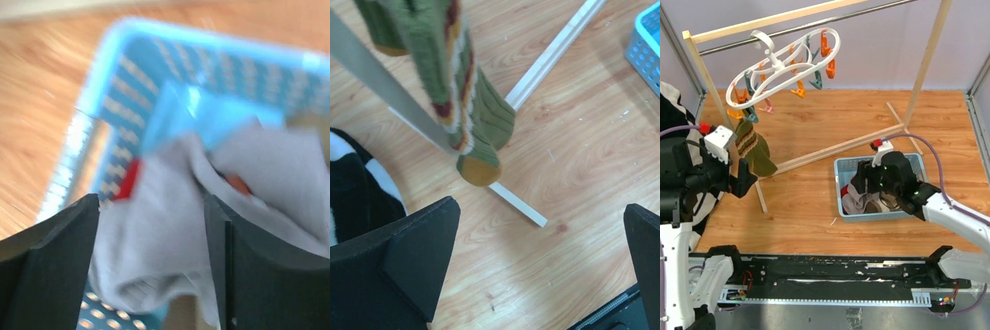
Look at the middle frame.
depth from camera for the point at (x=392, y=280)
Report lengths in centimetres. 9.2
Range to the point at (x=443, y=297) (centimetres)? 40.2
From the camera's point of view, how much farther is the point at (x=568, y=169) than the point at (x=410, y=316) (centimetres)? 31.1
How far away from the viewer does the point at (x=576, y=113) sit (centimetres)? 43.1
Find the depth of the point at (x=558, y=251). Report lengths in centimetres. 39.6
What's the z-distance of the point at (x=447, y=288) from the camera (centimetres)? 40.3
